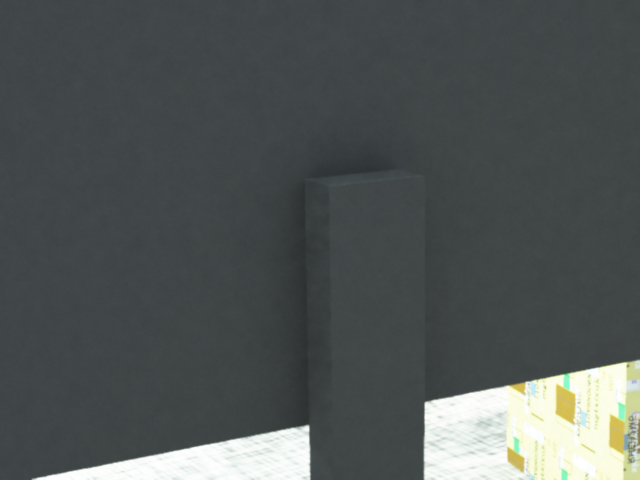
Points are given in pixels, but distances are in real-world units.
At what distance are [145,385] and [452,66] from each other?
0.750ft

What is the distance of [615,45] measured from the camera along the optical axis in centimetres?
81.6

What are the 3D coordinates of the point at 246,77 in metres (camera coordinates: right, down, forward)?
(-0.035, -0.078, 0.711)

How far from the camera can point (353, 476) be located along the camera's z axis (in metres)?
0.75

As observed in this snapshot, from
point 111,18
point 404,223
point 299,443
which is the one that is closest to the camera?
point 111,18

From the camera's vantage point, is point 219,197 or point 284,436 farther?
point 284,436

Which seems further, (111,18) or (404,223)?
(404,223)

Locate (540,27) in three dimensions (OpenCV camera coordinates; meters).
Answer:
(0.118, -0.114, 0.790)

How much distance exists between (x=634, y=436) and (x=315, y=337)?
0.31 m

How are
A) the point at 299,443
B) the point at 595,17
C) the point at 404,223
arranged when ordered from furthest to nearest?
the point at 299,443
the point at 595,17
the point at 404,223

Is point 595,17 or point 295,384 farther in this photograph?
point 595,17

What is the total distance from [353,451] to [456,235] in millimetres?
129

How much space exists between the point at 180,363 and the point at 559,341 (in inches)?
9.20

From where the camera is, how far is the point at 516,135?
795 mm

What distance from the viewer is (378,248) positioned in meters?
0.73

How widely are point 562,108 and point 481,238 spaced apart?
8.5 cm

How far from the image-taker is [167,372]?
0.72m

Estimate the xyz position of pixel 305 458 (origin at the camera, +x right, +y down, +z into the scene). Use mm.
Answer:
(-11, 169, 1138)

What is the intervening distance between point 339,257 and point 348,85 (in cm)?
8.8

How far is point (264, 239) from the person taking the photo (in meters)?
0.73

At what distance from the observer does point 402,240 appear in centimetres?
73.9

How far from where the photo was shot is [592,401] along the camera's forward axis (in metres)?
1.00

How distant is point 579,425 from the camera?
1.01 meters
